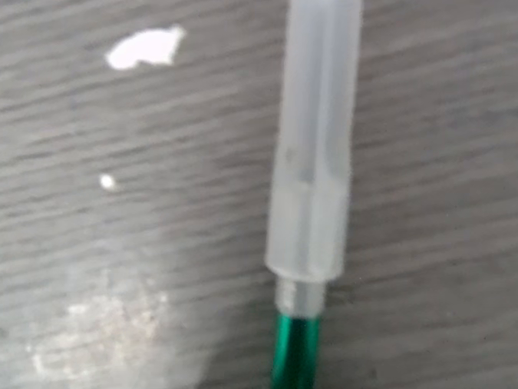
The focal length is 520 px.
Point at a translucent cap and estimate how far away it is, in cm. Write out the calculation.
Position in the image: (309, 177)
Opposite edges: (276, 148), (350, 154)
Span in the image = √((350 − 276)² + (154 − 148)²) = 74 px
Physical span ≈ 1.2 cm
Distance = focal length × physical span ÷ span in the image = 520 × 1.2 ÷ 74 = 8.4 cm
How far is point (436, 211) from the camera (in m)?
0.09
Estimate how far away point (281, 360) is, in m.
0.09
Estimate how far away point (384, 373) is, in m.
0.09
